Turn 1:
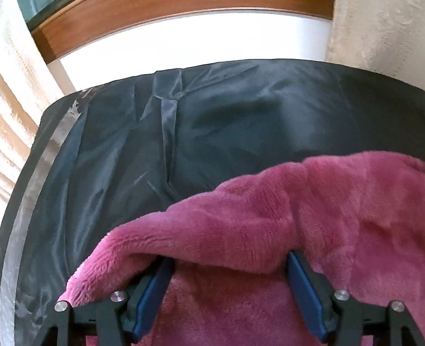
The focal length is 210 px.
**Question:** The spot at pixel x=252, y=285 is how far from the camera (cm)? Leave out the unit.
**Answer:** 10.0

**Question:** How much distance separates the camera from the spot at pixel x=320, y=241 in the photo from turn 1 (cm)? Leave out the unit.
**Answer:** 10.9

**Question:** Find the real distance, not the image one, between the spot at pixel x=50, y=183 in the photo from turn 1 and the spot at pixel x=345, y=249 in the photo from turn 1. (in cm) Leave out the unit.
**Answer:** 28.8

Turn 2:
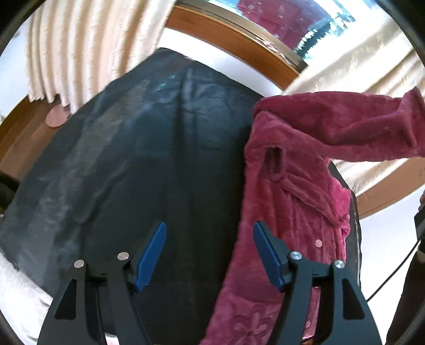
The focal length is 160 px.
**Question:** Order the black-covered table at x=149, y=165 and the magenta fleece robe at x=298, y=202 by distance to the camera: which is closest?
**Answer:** black-covered table

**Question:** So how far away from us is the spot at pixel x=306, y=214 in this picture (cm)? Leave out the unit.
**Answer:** 32.3

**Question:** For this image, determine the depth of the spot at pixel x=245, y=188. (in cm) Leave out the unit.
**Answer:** 27.3

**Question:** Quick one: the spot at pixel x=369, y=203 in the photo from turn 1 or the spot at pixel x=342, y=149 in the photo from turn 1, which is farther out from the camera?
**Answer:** spot at pixel x=342, y=149 in the photo from turn 1

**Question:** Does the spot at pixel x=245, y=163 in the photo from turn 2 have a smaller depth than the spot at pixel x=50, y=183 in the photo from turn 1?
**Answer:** no

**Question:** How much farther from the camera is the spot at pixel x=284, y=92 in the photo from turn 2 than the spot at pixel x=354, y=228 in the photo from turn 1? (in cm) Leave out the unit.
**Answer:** 46.4

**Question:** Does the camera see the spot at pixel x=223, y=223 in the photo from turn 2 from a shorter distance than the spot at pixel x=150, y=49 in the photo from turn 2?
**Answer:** yes

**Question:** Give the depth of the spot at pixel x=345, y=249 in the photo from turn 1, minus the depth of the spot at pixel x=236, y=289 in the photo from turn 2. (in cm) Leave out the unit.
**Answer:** -7.2

